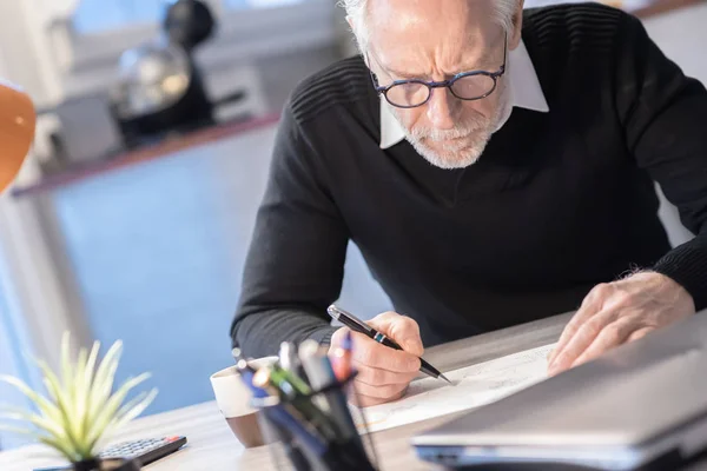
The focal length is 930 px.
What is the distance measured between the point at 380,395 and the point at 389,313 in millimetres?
107

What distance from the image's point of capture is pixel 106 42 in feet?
11.7

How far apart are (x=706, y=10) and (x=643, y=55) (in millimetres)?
800

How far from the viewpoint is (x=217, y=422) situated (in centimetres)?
115

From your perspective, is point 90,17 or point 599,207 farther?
point 90,17

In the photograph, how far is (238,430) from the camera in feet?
3.14

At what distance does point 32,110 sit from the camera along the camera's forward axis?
108 centimetres

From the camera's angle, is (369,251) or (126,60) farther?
(126,60)

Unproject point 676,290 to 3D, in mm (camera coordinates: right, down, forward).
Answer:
(347, 59, 1001)

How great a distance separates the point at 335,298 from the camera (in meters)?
1.48

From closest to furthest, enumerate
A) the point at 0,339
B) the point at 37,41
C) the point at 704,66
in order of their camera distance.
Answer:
the point at 704,66 < the point at 0,339 < the point at 37,41

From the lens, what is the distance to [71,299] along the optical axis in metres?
2.91

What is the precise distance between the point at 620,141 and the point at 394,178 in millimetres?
354

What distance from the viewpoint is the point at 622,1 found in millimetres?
2430

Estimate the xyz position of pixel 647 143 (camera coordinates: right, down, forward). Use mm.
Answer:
(441, -139, 1400)

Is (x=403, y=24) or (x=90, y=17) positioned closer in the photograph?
(x=403, y=24)

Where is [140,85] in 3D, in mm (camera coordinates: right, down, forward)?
(-683, -483, 2998)

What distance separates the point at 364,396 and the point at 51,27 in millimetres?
2806

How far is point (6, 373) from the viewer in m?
2.61

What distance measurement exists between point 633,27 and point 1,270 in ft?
6.95

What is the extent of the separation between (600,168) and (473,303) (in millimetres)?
290

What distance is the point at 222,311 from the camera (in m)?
2.97

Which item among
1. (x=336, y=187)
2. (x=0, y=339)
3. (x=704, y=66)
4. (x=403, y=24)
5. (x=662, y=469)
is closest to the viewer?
(x=662, y=469)
